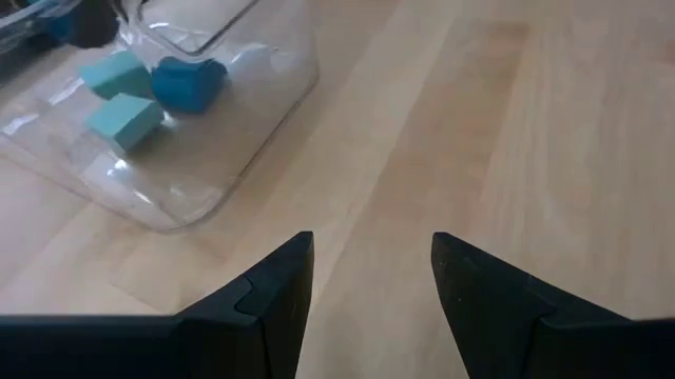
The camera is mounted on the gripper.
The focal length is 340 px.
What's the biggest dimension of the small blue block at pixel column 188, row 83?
approx. 42 millimetres

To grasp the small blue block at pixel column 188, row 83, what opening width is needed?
approx. 29 millimetres

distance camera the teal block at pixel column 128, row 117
approx. 185 millimetres

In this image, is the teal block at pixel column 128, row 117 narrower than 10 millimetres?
no

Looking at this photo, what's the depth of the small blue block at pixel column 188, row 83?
approx. 202 millimetres

